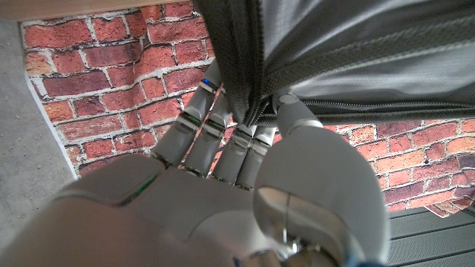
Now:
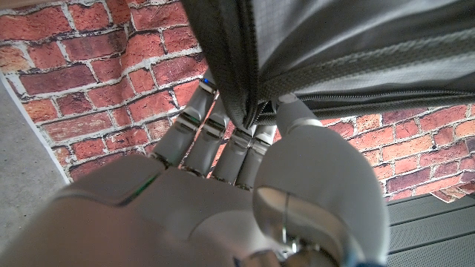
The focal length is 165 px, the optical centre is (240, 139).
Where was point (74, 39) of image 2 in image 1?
[94, 48]
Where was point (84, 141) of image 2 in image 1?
[95, 141]
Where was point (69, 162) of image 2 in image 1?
[79, 160]
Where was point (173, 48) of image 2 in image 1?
[183, 60]
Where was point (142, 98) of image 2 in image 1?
[152, 104]
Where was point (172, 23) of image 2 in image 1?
[184, 38]
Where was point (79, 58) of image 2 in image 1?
[97, 66]
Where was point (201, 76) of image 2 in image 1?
hidden
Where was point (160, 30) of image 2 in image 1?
[173, 43]
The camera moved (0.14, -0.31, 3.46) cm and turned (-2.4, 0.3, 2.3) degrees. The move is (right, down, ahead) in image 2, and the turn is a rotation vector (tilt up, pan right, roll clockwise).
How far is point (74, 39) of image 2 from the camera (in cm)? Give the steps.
Same point in image 1: (94, 48)
Lens distortion: small, but non-square pixels can throw off triangulation
Depth ≈ 48.4 cm
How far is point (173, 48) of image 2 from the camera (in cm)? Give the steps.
Same point in image 1: (183, 60)
Lens distortion: small, but non-square pixels can throw off triangulation
Depth ≈ 46.5 cm
